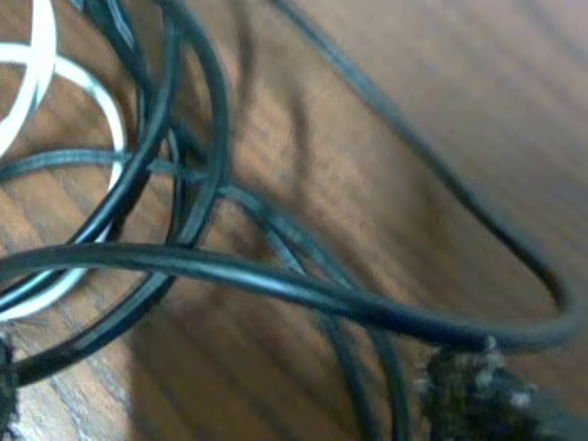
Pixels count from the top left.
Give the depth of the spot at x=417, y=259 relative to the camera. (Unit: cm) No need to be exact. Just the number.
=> 16
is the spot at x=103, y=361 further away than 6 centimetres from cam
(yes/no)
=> yes
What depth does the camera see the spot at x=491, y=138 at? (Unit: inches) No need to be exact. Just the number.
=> 7
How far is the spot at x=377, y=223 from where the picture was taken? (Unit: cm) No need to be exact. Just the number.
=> 16
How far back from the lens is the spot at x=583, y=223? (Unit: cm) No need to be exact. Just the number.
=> 18
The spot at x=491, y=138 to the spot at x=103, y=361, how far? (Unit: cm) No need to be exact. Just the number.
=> 13
